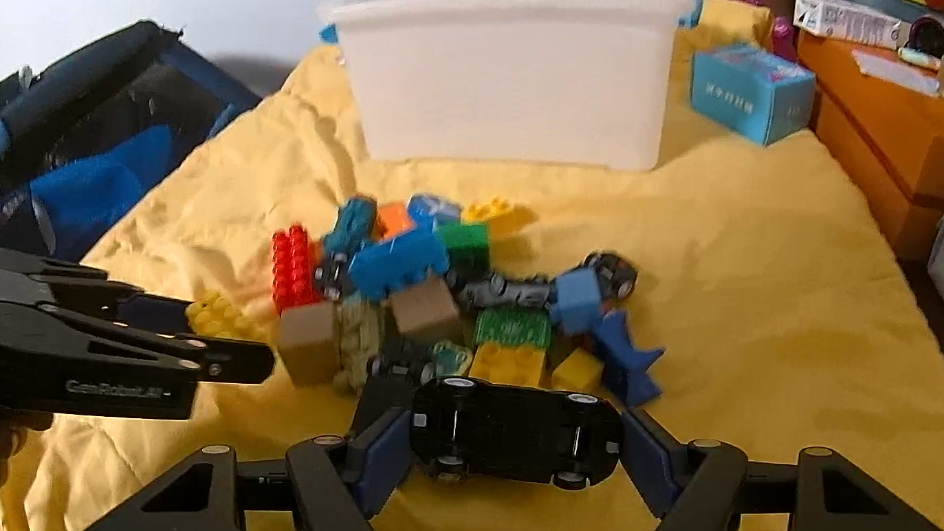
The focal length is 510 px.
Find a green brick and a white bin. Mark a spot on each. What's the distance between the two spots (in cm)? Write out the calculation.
Green brick: pixel (505, 325), depth: about 24.2 cm
White bin: pixel (489, 62), depth: about 33.2 cm
Difference across the image: about 17.8 cm
Depth difference = 33.2 - 24.2 = 9.0 cm
Total distance = sqrt(difference across the image^2 + depth difference^2) = sqrt(17.8^2 + 9.0^2) = 19.9 cm
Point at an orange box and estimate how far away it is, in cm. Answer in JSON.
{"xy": [909, 148], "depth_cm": 27.3}
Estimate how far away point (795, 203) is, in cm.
33.0
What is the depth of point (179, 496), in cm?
6.9
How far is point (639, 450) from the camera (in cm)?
12.0
